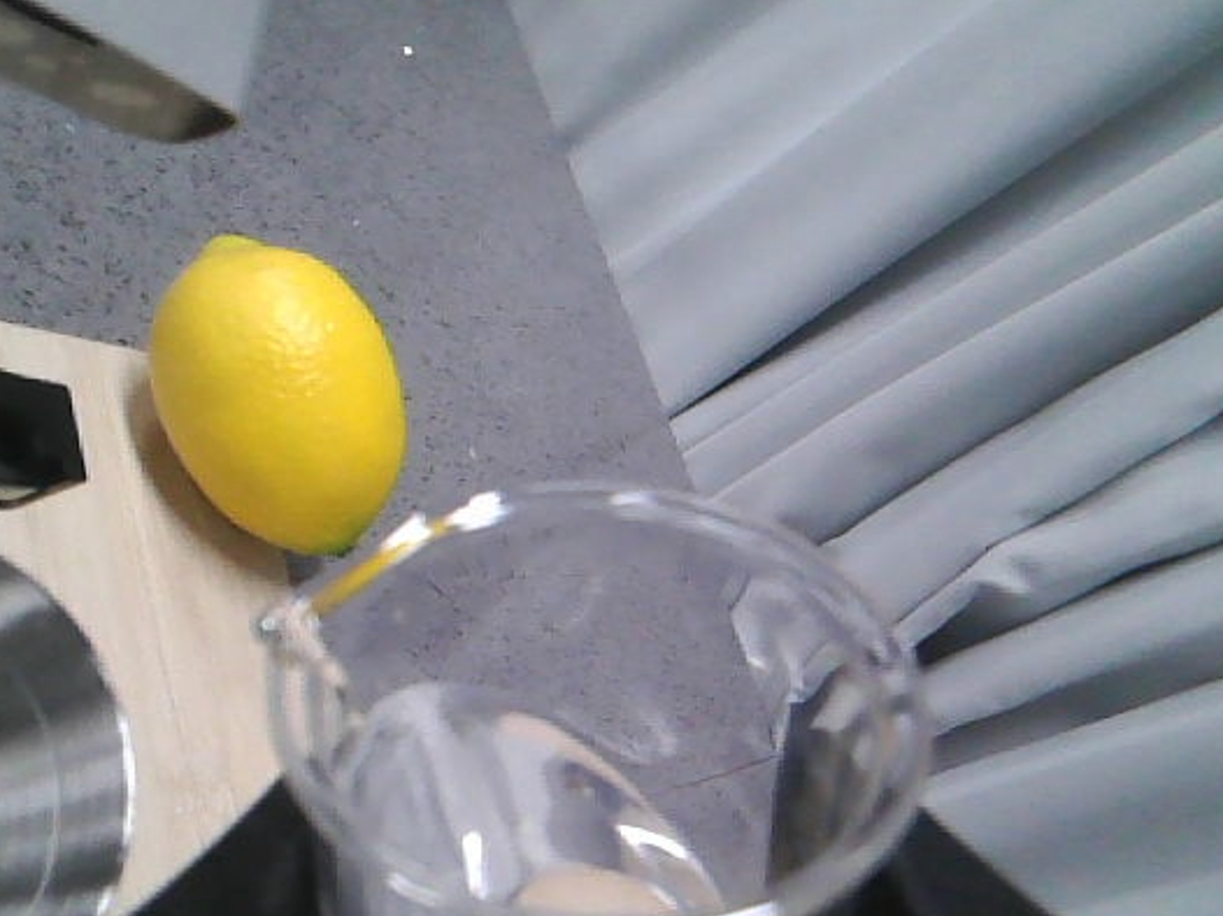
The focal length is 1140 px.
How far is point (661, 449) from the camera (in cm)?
63.2
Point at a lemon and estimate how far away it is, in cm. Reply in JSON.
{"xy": [275, 387], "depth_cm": 28.4}
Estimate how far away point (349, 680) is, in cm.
9.9
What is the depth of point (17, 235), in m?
0.339
